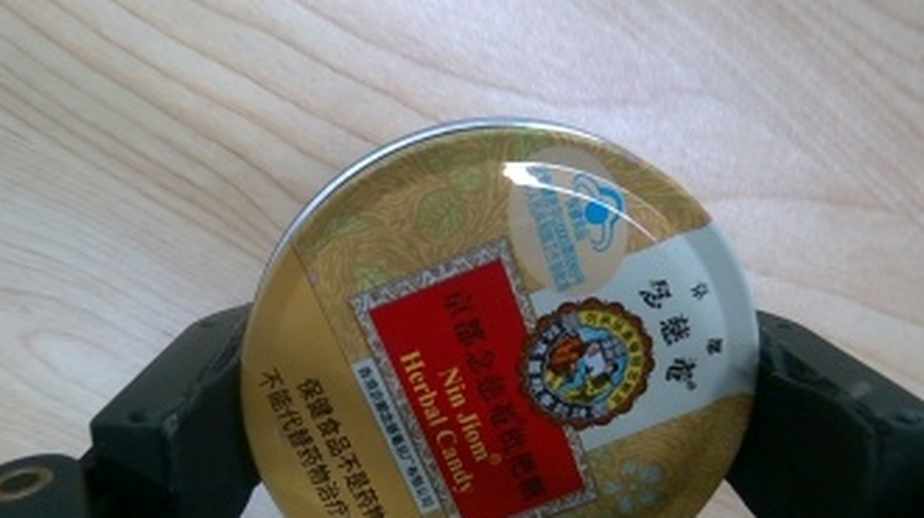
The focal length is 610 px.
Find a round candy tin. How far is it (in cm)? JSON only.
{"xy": [499, 354], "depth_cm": 7.0}
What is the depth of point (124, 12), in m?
0.131
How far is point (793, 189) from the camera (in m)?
0.142
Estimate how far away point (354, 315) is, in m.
0.068
